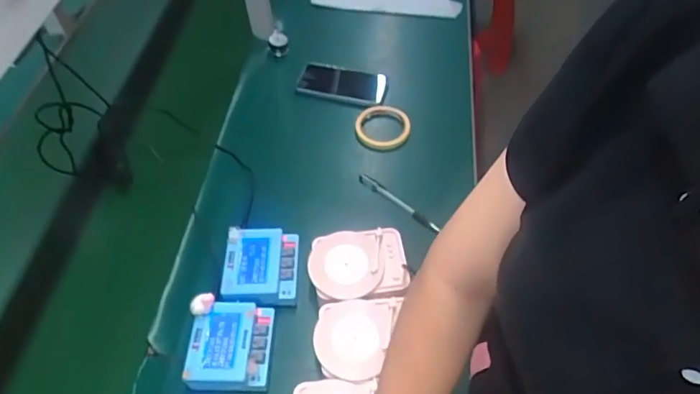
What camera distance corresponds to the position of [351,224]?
1073 millimetres

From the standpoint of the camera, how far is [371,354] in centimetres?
62.9

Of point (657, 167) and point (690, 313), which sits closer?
point (690, 313)

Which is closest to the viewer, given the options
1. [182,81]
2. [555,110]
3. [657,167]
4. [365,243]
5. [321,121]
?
[657,167]

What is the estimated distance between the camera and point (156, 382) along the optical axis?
659mm

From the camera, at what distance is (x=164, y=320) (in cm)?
70.6

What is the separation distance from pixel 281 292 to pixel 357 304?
10.7 centimetres

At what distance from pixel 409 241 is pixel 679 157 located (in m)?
0.914

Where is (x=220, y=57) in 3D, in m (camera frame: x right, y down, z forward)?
(-0.338, -0.364, 1.345)

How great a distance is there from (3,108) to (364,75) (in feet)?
2.039

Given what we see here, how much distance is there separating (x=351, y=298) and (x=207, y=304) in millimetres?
183

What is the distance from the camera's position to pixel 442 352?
16.93 inches

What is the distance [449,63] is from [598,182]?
864 millimetres

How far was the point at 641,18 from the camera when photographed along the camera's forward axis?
0.839 feet

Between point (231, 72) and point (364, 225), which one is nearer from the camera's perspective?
point (364, 225)

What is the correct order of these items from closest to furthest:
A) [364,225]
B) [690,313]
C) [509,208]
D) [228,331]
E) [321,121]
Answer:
[690,313]
[509,208]
[228,331]
[321,121]
[364,225]

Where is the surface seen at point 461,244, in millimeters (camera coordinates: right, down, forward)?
(86, 37, 399)

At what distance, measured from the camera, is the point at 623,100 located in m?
0.259

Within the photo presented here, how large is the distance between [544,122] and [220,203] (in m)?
0.645

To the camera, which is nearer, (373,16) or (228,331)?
(228,331)

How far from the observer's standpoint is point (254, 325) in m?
0.655

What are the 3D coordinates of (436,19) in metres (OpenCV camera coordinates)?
(0.188, -0.384, 1.114)

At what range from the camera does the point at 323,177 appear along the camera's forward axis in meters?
1.028
